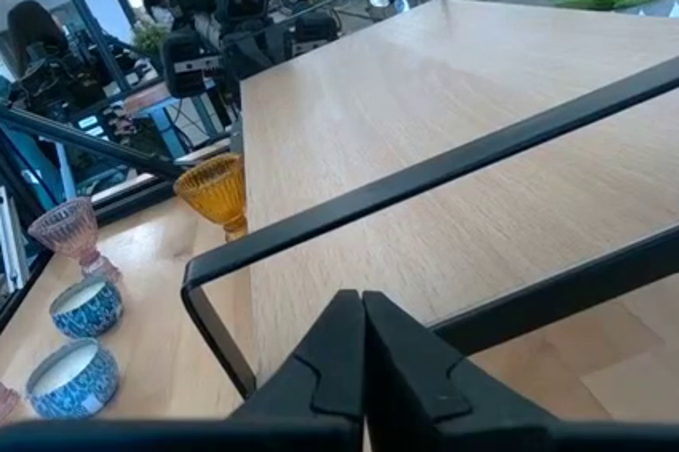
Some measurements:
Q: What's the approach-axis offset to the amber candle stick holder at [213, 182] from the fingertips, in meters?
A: 0.352m.
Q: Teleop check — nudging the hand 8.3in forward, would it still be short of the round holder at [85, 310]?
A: yes
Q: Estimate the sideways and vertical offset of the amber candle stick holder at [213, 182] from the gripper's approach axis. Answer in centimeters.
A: You'd move 10.3cm left and 7.1cm down.
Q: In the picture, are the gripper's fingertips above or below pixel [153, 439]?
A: In the picture, the gripper's fingertips are above pixel [153, 439].
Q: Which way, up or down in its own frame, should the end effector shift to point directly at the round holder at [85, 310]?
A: Shift down.
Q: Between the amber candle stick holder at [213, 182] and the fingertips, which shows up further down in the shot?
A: The fingertips are further down in the shot.
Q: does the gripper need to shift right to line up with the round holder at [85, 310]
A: no
